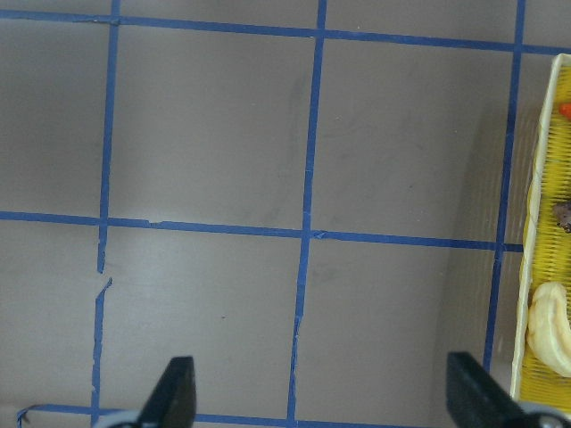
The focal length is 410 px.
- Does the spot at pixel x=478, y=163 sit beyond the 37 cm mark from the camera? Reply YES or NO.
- YES
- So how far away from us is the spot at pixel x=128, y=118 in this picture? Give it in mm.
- 487 mm
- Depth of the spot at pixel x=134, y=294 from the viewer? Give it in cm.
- 50.2 cm
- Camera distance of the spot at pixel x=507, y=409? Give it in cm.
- 11.0 cm
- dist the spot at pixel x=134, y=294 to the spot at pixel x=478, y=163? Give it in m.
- 0.443 m
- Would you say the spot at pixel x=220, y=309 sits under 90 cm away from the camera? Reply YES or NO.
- YES
